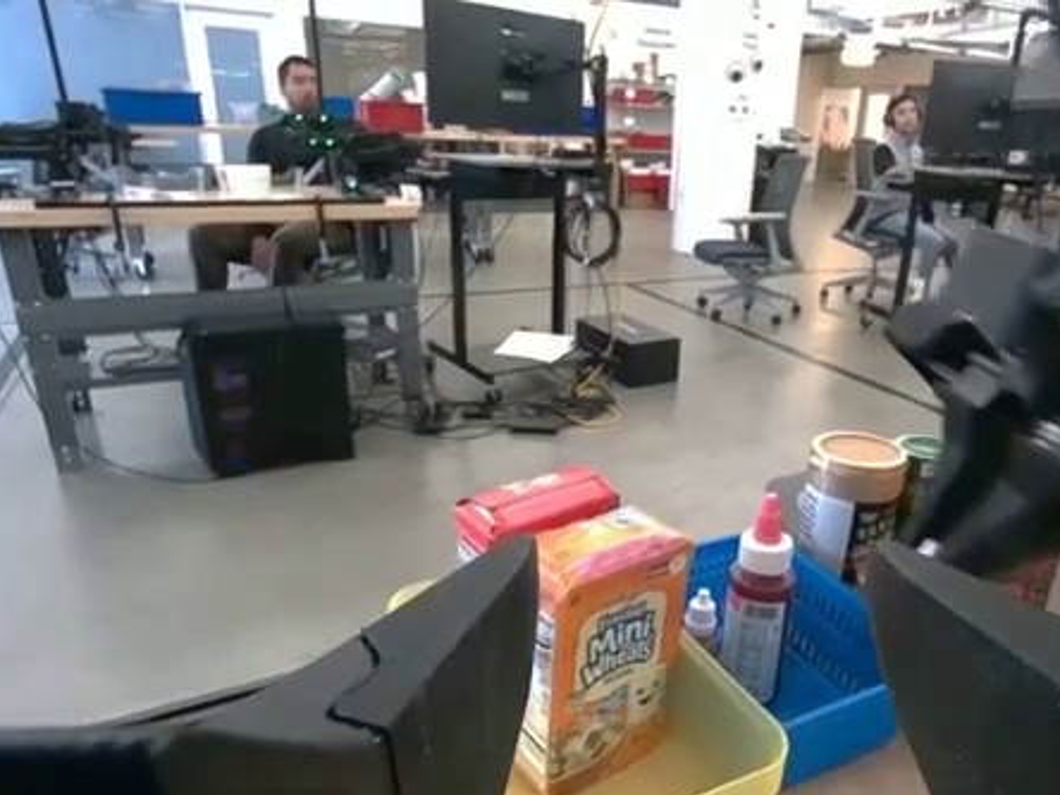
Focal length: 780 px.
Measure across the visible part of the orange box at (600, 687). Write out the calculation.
Actual span ≈ 13.0 cm
Edges: (591, 783), (618, 512)
Span in the image = √((618 − 591)² + (783 − 512)²) = 272 px
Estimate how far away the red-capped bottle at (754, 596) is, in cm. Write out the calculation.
Actual span ≈ 3.2 cm
Edges: (730, 593), (791, 602)
Span in the image = √((791 − 730)² + (602 − 593)²) = 62 px
Distance from the camera = focal length × actual span / span in the image = 780 × 3.2 / 62 = 40.3 cm
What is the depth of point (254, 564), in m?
2.046
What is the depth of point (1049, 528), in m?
0.289
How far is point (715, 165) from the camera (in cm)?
527.4
